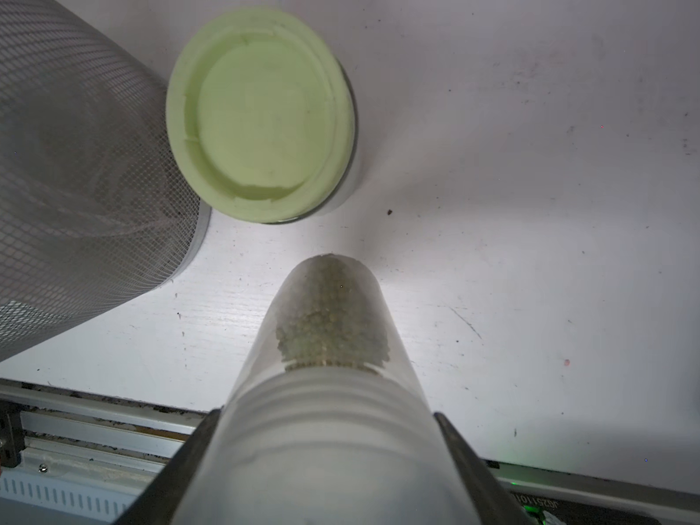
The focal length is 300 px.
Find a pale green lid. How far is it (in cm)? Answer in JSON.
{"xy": [258, 97], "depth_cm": 12.9}
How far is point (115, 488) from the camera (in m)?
0.311
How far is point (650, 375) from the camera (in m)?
0.218
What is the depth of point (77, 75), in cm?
14.7
